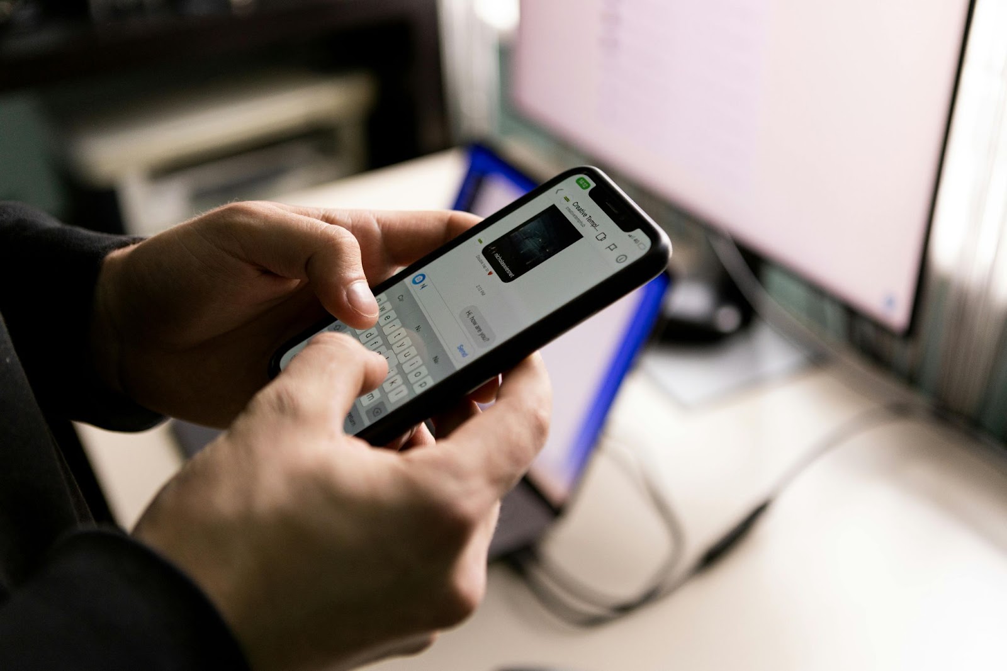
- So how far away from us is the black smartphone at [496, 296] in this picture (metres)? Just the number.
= 0.386
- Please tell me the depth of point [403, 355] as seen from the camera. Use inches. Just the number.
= 15.2
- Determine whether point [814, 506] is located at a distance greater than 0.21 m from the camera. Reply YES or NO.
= YES
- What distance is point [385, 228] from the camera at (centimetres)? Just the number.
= 42.6
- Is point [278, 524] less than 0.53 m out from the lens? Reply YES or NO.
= YES
